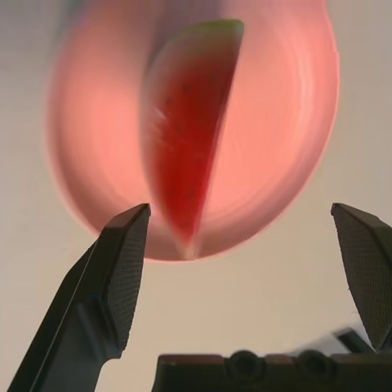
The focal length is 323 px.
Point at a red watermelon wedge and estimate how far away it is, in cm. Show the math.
Location: (190, 123)
Opposite edges: (160, 206), (202, 23)
Size in pixels = sqrt((202 - 160)**2 + (206 - 23)**2) = 188 px
Real size ~ 12.1 cm
Distance = focal length * real size / size in pixels = 323 * 12.1 / 188 = 20.8 cm
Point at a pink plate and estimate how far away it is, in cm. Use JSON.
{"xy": [283, 105], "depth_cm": 23.6}
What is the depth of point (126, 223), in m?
0.107
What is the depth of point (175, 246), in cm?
25.5
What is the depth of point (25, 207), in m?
0.197
